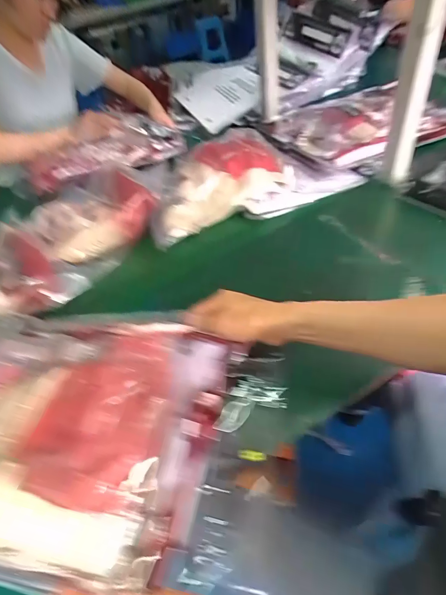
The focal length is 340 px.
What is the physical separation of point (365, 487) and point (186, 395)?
1.127 feet

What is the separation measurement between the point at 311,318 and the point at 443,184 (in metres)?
0.45

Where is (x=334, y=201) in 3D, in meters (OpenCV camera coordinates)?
(0.233, -0.201, 0.721)

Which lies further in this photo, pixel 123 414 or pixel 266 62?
pixel 266 62

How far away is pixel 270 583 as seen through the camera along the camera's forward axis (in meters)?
0.47

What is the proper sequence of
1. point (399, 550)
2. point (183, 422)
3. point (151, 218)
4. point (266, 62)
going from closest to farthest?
point (183, 422) < point (399, 550) < point (151, 218) < point (266, 62)

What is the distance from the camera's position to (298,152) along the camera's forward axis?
2.680ft

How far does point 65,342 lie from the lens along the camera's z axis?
0.46 m

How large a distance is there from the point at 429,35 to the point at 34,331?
745 mm

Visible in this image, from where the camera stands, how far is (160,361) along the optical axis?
0.42 metres

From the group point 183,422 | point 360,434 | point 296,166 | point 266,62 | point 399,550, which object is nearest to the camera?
point 183,422

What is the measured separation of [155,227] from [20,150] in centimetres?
53.1

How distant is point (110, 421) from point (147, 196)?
0.46 metres

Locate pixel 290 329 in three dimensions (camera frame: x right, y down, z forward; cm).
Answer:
(7.7, 3.7, 39.3)

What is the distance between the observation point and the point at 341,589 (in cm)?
45.9

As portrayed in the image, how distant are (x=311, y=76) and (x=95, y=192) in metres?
0.75

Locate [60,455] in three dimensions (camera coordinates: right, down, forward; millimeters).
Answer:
(-167, 163, 355)

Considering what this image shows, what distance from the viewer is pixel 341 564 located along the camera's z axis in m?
0.48

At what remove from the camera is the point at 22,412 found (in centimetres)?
39.5

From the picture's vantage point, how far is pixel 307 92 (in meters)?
1.07

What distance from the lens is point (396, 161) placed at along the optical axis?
33.76 inches

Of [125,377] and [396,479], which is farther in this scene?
[396,479]
